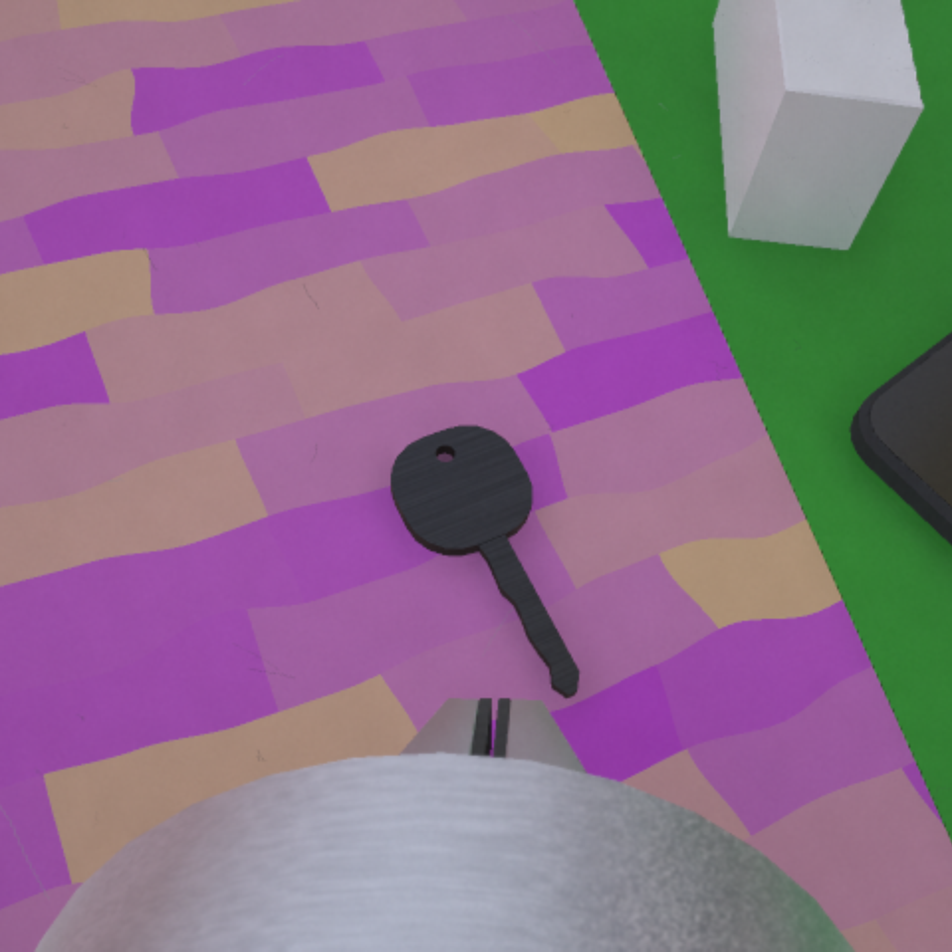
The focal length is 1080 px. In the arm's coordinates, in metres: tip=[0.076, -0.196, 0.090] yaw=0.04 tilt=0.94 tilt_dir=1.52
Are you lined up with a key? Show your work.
Key: pixel (478, 522)
Going straight down, the gripper lands at: (476, 789)
Offset right in the image: about -0.003 m
Offset up in the image: about 0.051 m
Image right, in the arm's axes = (cos(yaw), sin(yaw)) = (cos(0.04), sin(0.04)) = (0.999, 0.040)
Image up, in the arm's axes = (-sin(yaw), cos(yaw)) = (-0.040, 0.999)
Move = offset right * image right + offset up * image up = -0.003 * (0.999, 0.040) + 0.051 * (-0.040, 0.999) = (-0.005, 0.051) m
Goal = tip + move = (0.076, -0.196) + (-0.005, 0.051) = (0.071, -0.145) m
Distance to move = sqrt((-0.005)^2 + 0.051^2) = 0.051 m
Lined up (within 0.02 m)? 0.051 >= 0.02, so no
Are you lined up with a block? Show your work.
Block: pixel (810, 114)
Going straight down, the gripper lands at: (476, 789)
Offset right in the image: about 0.060 m
Offset up in the image: about 0.135 m
Image right, in the arm's axes = (cos(yaw), sin(yaw)) = (cos(0.04), sin(0.04)) = (0.999, 0.040)
Image up, in the arm's axes = (-sin(yaw), cos(yaw)) = (-0.040, 0.999)
Move = offset right * image right + offset up * image up = 0.060 * (0.999, 0.040) + 0.135 * (-0.040, 0.999) = (0.055, 0.137) m
Goal = tip + move = (0.076, -0.196) + (0.055, 0.137) = (0.131, -0.059) m
Distance to move = sqrt(0.055^2 + 0.137^2) = 0.148 m
Lined up (within 0.02 m)? 0.148 >= 0.02, so no
